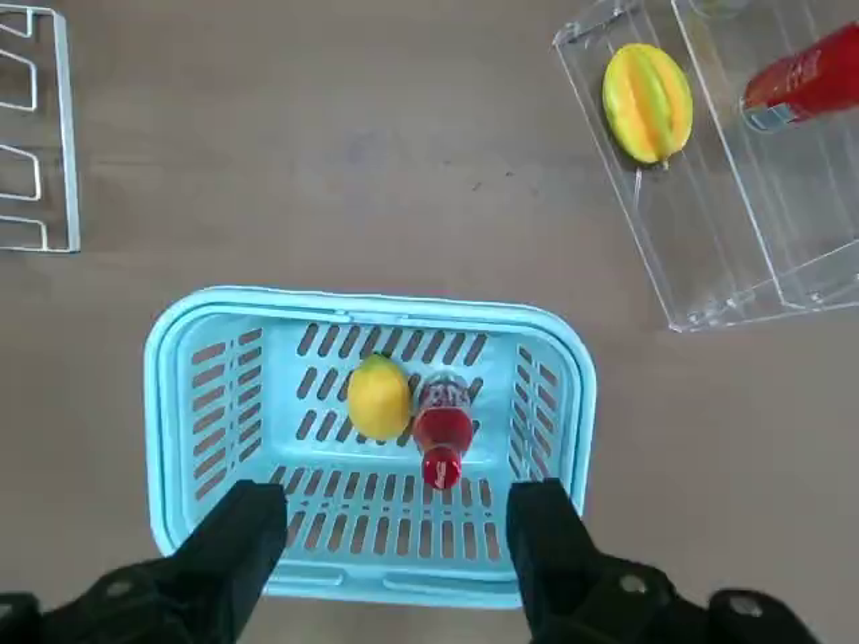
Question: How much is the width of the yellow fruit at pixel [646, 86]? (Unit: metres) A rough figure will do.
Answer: roughly 0.08 m

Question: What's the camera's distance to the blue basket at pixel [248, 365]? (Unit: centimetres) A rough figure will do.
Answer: roughly 50 cm

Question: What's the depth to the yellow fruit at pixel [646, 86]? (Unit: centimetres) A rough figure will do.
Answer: roughly 44 cm

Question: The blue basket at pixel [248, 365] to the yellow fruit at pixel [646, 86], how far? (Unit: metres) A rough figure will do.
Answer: roughly 0.44 m

